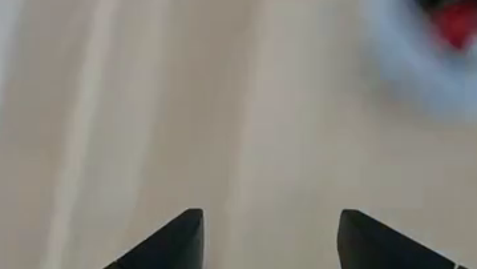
Along the approach vector, what's the offset from the TCP to the red cherry at [460, 17]?
[a] 7.8 centimetres
[b] 11.2 centimetres
Answer: b
Give the lateral move that would center the gripper on the red cherry at [460, 17].
[a] right by 9.4 centimetres
[b] left by 9.4 centimetres
Answer: a
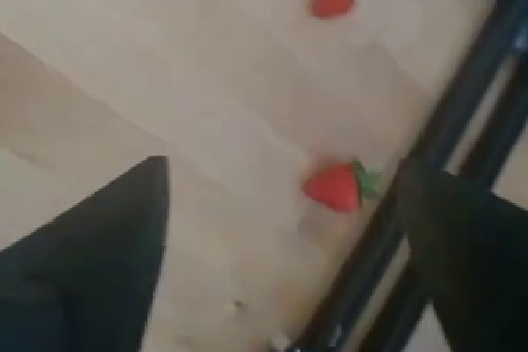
Along the approach vector, what's the offset from the TCP to the strawberry at [338, 186]?
[a] 13.2 centimetres
[b] 20.0 centimetres
[c] 30.3 centimetres
Answer: b
Give the lateral move that would center the gripper on the strawberry at [338, 186].
[a] right by 4.8 centimetres
[b] left by 4.8 centimetres
Answer: a
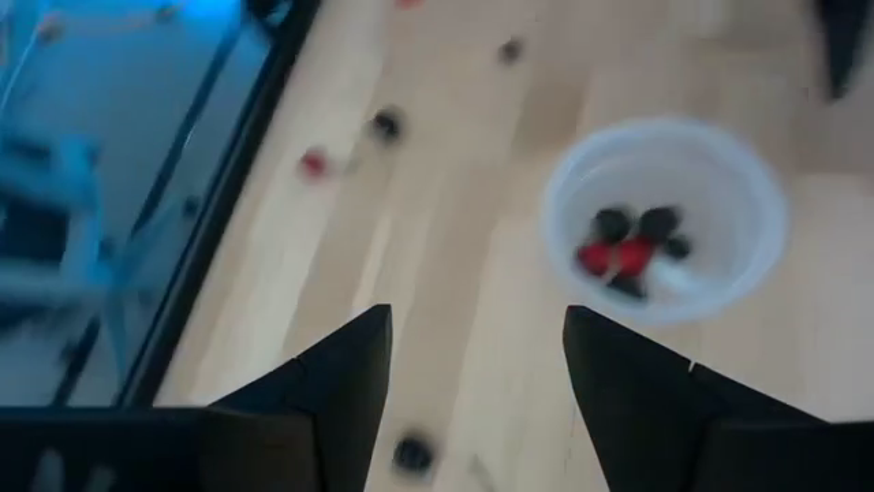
Along the approach vector, what's the offset from the TCP to the dark wrinkled round fruit at [615, 219]?
[a] 8.3 centimetres
[b] 17.6 centimetres
Answer: b
Give the lateral move that would center the gripper on the dark wrinkled round fruit at [615, 219].
[a] left by 10.0 centimetres
[b] right by 10.0 centimetres
Answer: b
